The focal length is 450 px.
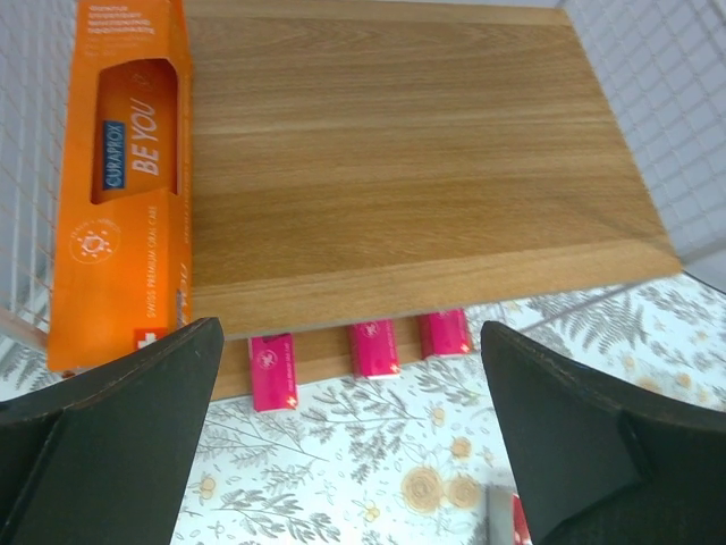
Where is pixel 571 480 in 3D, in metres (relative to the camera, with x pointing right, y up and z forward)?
(0.044, -0.041, 0.088)

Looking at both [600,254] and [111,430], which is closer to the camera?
[111,430]

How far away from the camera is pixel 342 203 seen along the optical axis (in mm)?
207

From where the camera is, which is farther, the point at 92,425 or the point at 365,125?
the point at 365,125

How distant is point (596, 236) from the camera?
9.02 inches

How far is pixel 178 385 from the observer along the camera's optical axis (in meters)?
0.115

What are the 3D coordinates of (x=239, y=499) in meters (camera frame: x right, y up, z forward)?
(-0.098, -0.190, 0.377)

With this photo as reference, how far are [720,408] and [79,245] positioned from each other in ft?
2.153

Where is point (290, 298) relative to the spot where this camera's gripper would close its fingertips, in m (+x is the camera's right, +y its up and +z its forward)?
(-0.025, 0.009, 0.038)

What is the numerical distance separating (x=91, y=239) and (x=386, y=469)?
34.8 cm

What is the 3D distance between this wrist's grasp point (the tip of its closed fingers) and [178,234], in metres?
0.074

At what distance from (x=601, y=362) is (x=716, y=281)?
22.9 centimetres

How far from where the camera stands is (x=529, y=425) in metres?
0.109

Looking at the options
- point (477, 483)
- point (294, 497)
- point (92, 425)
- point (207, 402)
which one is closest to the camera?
point (92, 425)

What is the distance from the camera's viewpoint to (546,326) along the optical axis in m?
0.499

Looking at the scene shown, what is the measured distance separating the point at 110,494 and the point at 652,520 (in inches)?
3.69

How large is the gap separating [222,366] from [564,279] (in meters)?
0.299

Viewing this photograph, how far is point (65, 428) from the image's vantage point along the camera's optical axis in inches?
2.81

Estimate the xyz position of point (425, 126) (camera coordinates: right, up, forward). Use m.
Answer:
(0.038, 0.078, 0.232)

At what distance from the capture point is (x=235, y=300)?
7.20 inches

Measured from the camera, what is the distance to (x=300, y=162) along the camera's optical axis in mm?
211

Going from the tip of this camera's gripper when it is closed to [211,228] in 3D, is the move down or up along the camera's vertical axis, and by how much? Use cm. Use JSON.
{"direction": "up", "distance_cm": 3.9}

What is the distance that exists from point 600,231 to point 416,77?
128mm

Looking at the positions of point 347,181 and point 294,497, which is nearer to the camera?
point 347,181

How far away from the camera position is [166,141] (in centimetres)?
17.8

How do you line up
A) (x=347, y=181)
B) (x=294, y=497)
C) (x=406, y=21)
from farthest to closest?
(x=294, y=497), (x=406, y=21), (x=347, y=181)

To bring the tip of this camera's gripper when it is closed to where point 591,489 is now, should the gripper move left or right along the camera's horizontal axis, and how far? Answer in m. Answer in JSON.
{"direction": "right", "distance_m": 0.045}
